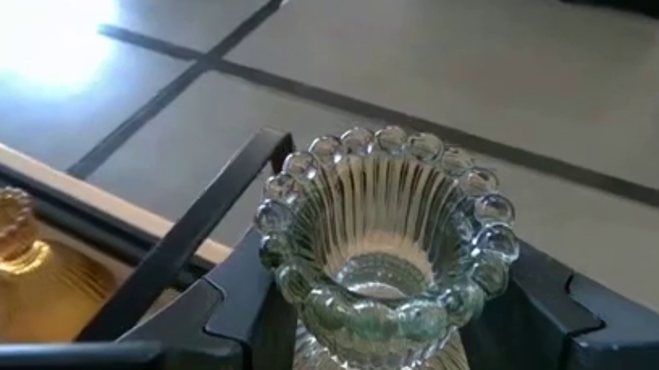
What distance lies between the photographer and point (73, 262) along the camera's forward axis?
1.035 ft

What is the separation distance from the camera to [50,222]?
1.182 feet

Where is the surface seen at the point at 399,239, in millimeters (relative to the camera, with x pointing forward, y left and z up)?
(104, -14, -11)

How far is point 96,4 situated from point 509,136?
1.862 m

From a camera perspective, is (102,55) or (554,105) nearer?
(554,105)

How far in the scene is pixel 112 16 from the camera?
86.62 inches

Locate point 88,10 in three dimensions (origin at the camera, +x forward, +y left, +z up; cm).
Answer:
(224.7, 106.6, 77.1)

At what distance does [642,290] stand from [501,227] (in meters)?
1.449

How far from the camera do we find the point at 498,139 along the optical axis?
165.8cm

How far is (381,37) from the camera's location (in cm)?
205.8

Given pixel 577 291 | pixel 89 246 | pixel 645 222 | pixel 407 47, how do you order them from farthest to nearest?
pixel 407 47 > pixel 645 222 > pixel 89 246 > pixel 577 291

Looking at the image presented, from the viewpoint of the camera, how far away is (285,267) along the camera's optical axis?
0.078 m

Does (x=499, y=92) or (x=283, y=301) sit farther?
(x=499, y=92)

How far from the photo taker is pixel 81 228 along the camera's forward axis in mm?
353

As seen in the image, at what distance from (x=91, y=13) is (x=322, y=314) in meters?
2.504

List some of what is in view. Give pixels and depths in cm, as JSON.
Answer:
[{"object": "beaded cup", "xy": [375, 346], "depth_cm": 8.3}]

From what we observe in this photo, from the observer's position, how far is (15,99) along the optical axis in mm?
1844

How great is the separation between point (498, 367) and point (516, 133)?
5.608ft
